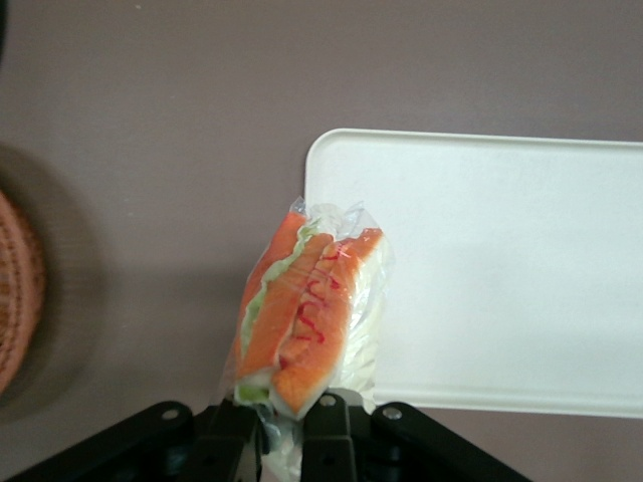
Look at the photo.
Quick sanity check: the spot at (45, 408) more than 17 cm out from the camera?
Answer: yep
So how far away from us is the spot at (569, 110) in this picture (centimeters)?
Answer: 36.9
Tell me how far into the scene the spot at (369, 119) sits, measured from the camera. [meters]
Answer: 0.373
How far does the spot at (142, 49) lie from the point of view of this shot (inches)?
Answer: 14.6
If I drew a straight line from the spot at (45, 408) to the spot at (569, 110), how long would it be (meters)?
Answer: 0.600
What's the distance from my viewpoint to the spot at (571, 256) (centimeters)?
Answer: 37.9
